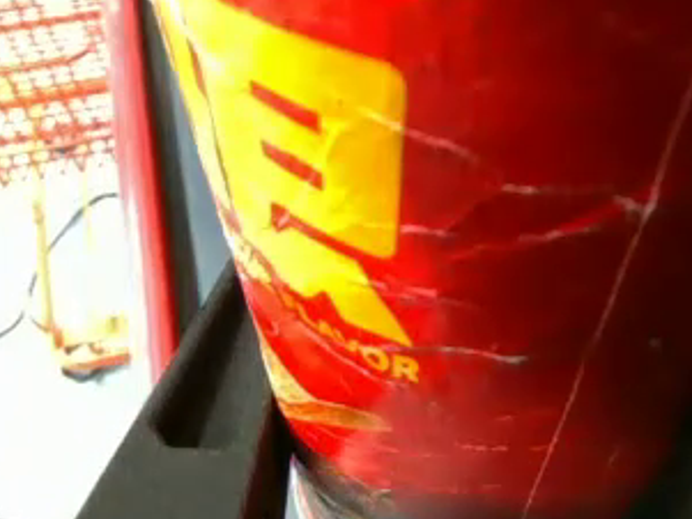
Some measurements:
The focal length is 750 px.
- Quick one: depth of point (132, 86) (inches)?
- 10.6 inches
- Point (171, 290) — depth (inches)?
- 8.8 inches
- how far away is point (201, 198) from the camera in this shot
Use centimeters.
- 24.3 centimeters
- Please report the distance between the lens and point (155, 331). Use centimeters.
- 21.7 centimeters
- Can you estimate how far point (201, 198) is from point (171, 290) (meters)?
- 0.034 meters
